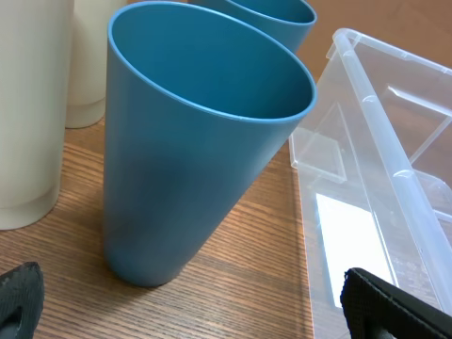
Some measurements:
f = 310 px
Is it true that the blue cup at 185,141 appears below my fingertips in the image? No.
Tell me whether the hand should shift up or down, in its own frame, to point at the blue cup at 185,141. Up.
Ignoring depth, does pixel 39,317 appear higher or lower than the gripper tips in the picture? Lower.
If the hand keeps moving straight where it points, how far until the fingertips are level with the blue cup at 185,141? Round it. Roughly 3 cm.
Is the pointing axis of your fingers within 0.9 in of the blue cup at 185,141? No.
